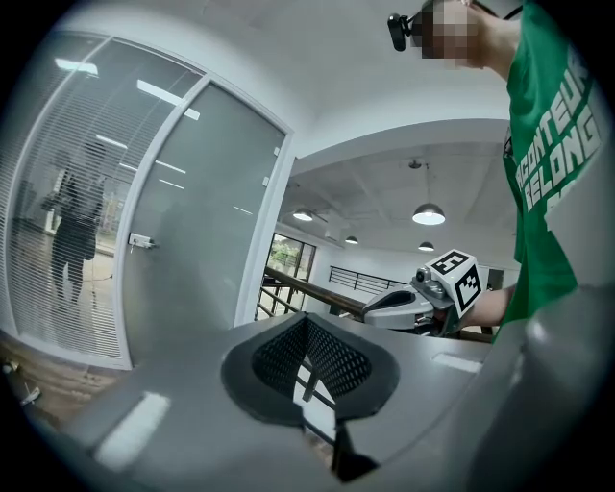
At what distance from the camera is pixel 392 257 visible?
5714 millimetres

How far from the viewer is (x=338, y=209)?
16.770ft

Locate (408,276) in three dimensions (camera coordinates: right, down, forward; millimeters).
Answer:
(4057, 1356, 5124)

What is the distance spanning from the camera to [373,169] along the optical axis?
2.955m

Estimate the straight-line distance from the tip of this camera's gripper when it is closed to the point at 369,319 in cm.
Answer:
12.5

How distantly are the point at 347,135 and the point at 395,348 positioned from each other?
4.571 ft

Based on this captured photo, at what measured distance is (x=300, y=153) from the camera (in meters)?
1.377

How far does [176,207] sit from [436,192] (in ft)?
15.899

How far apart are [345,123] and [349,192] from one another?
10.701 ft

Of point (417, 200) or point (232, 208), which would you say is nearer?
point (232, 208)

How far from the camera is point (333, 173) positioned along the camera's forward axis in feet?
11.433

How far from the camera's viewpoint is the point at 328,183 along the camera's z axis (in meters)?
3.962

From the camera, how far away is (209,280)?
94.2 centimetres

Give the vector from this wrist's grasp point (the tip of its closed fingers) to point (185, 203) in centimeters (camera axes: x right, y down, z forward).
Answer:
(-82.2, -31.7, 67.1)

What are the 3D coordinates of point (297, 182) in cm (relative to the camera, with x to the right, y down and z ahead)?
(-31.8, -175.2, 399.3)

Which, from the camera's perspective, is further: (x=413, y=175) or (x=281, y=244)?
(x=281, y=244)

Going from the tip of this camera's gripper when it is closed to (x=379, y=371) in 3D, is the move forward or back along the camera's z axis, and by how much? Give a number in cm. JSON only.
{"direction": "back", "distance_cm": 6.6}

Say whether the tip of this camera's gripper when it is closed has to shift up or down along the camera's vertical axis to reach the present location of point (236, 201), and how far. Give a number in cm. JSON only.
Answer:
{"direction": "up", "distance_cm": 37.6}

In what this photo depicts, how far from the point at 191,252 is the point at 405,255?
6.663 metres

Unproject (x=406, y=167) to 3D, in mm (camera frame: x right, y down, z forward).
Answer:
(2094, -1603, 2544)

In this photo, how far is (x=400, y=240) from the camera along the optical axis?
525.3 cm

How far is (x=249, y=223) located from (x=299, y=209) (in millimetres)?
2655

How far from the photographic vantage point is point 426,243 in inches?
154.57

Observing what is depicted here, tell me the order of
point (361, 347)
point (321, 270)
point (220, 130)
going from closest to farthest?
point (361, 347), point (220, 130), point (321, 270)

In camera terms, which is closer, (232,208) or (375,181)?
(232,208)

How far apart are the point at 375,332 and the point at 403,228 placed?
6.454 m

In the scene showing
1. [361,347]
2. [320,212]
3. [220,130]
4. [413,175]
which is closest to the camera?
[361,347]
